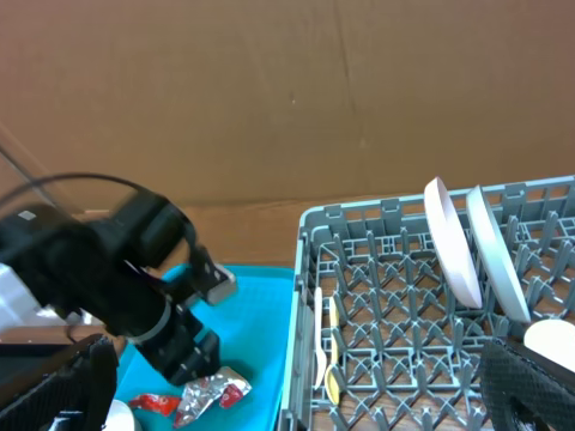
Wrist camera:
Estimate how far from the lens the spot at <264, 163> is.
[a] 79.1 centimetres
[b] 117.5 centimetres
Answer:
a
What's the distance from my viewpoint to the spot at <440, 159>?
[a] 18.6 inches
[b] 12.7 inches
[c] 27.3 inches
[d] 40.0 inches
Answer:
c
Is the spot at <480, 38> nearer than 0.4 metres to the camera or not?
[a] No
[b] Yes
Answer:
a
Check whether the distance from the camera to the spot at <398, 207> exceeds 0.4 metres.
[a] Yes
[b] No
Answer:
a
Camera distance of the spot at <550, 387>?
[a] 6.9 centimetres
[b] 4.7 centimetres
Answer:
a
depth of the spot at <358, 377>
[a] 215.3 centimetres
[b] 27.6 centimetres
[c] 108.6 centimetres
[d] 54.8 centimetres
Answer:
d
